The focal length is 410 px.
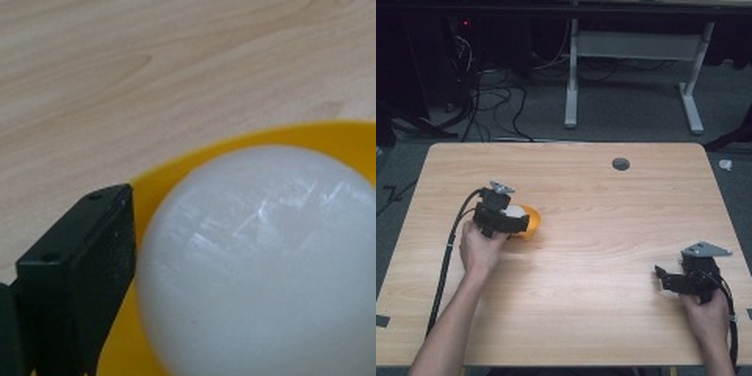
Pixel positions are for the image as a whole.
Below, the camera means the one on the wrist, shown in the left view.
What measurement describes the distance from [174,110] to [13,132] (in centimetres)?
7.1

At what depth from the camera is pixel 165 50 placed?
199mm

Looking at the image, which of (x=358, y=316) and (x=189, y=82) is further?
(x=189, y=82)

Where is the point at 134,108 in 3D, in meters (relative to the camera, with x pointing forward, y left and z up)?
(0.187, 0.023, 0.036)

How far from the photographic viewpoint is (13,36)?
0.21 m

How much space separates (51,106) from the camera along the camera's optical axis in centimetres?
19.1

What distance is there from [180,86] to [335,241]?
0.436ft

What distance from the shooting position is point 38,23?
21.4 cm

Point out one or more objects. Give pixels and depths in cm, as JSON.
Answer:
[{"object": "smooth white ball", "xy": [276, 278], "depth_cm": 7.2}]

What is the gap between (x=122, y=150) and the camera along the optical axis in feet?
0.58

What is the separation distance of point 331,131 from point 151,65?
0.11 metres

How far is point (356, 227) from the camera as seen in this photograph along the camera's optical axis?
7.4 cm

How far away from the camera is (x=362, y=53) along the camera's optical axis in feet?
0.62

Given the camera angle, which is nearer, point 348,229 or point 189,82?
point 348,229

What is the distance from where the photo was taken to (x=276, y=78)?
186mm

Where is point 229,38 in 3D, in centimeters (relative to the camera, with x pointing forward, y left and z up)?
(19.9, -2.1, 7.3)

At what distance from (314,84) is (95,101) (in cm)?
10.0
